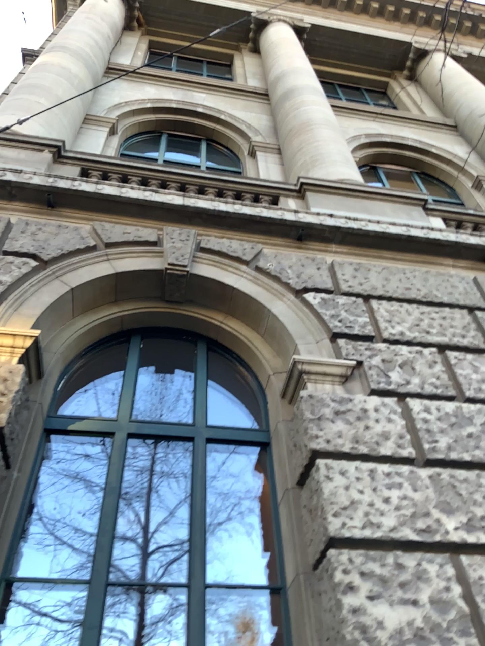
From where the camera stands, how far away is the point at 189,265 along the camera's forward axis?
422 centimetres

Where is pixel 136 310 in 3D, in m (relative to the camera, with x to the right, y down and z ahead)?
(-0.83, -0.05, 4.20)

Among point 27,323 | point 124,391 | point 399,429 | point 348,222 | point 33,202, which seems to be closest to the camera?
point 399,429

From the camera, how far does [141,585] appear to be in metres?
2.94

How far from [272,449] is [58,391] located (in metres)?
1.70

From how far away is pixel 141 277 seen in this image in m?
4.23

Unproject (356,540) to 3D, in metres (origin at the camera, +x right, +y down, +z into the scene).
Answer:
(0.57, 1.10, 2.63)

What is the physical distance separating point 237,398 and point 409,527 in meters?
2.24

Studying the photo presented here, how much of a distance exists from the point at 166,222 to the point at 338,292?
5.13 feet

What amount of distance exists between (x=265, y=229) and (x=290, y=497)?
7.87 ft

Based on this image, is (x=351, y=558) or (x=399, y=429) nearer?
(x=351, y=558)

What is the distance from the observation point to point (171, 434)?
365cm

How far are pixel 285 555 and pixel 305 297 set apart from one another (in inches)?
72.7

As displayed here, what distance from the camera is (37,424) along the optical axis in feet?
10.2

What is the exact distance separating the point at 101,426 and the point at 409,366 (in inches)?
85.0

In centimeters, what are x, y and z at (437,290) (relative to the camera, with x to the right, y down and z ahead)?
(162, -22, 441)

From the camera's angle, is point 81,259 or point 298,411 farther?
point 81,259

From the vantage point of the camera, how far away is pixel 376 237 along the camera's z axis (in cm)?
482

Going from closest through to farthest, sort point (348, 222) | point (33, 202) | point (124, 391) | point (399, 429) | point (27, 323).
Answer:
1. point (399, 429)
2. point (27, 323)
3. point (124, 391)
4. point (33, 202)
5. point (348, 222)

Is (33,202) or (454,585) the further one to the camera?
(33,202)

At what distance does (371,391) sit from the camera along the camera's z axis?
11.4ft

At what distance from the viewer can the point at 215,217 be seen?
4.67 meters

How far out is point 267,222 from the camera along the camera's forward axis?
4.74 meters
